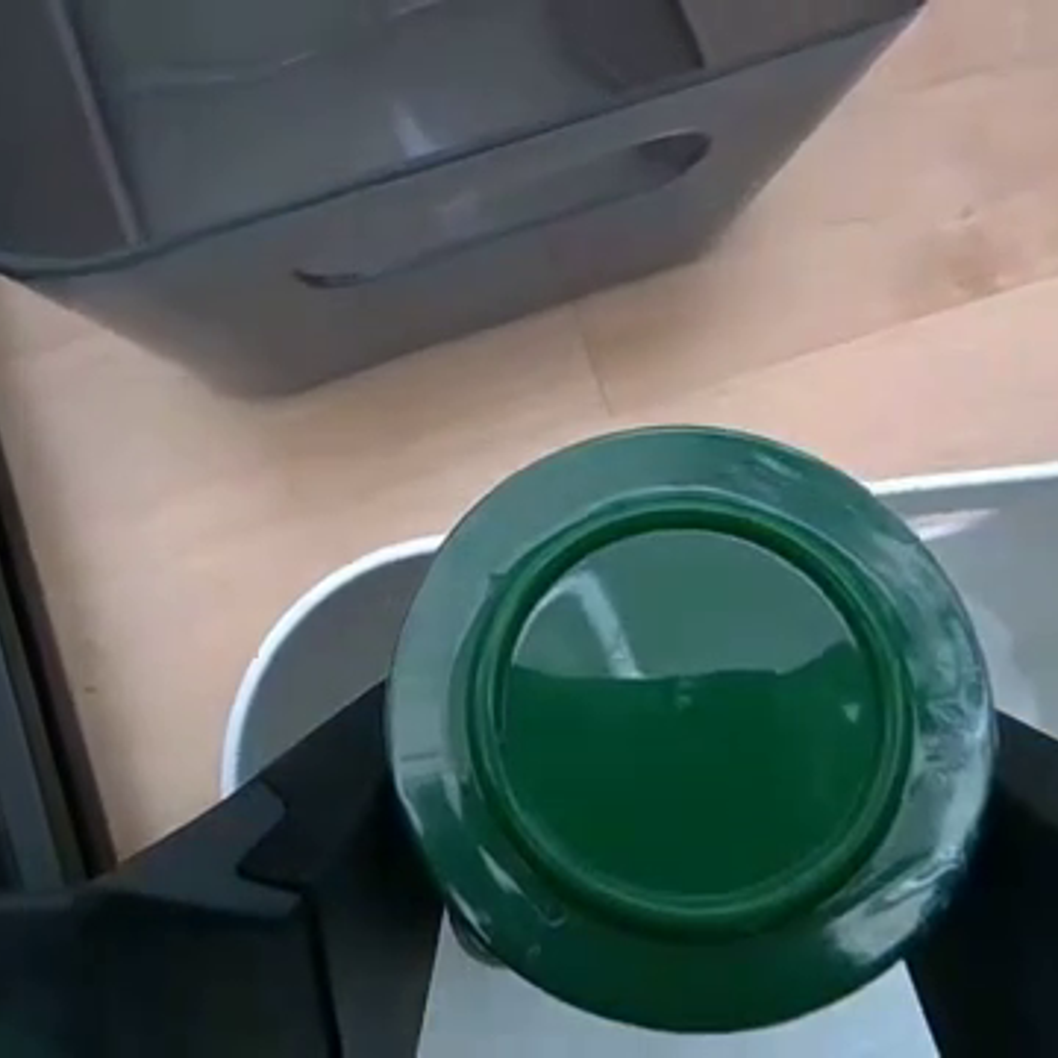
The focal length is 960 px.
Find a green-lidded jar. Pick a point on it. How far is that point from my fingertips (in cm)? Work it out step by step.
Where the fingertips would meet: at (636, 705), depth ~ 11.0 cm
Green-lidded jar: at (695, 692), depth ~ 7.3 cm
Forward = object depth - fingertip depth = 7.3 - 11.0 = -3.7 cm
Right of the fingertips ~ 0.1 cm
Down from the fingertips ~ -0.7 cm
Straight-line distance = sqrt(forward**2 + right**2 + down**2) = sqrt((-3.7)**2 + 0.1**2 + (-0.7)**2) = 3.8 cm
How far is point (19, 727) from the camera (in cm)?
15.5
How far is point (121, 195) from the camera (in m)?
0.185
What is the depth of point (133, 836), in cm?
17.3
